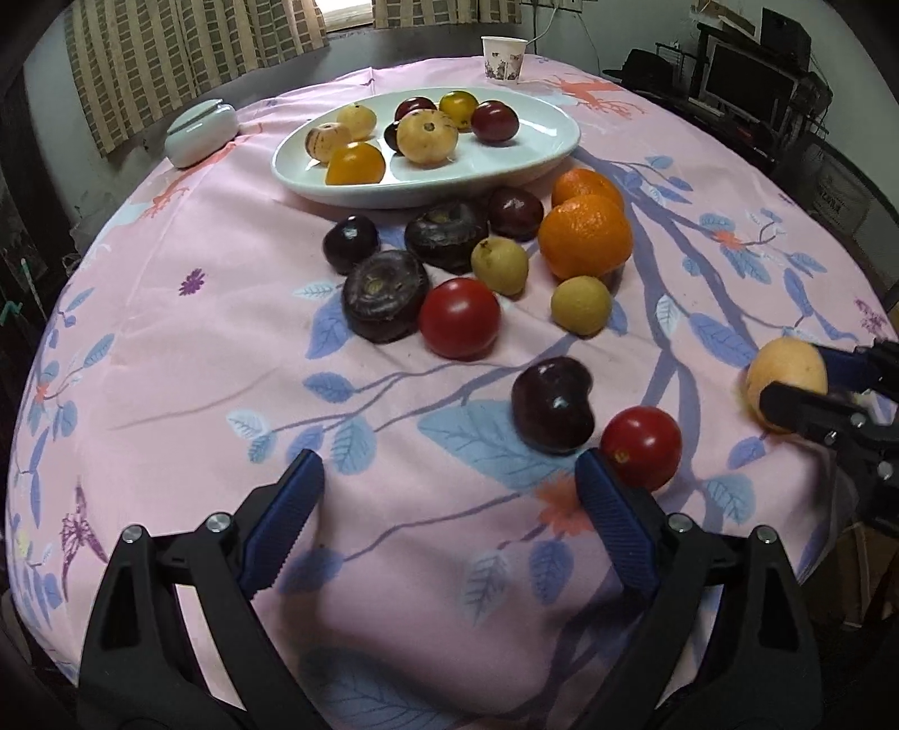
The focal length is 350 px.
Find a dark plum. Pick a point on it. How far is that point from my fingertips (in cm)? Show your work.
Where the fingertips would meet: pixel (448, 446), depth ≈ 13.1 cm
Dark plum: pixel (554, 419), depth ≈ 10.6 cm
Ahead = object depth - fingertip depth = 10.6 - 13.1 = -2.5 cm
Right of the fingertips ≈ 3.4 cm
Down from the fingertips ≈ -1.5 cm
Distance = √(ahead² + right² + down²) = √((-2.5)² + 3.4² + (-1.5)²) = 4.5 cm
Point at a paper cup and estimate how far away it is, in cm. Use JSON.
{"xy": [504, 67], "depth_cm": 38.8}
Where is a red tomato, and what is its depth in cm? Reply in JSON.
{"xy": [641, 445], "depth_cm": 9.2}
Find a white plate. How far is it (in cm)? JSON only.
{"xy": [548, 135], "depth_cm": 24.9}
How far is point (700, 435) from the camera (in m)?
0.110
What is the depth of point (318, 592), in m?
0.087
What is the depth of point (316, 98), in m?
0.446
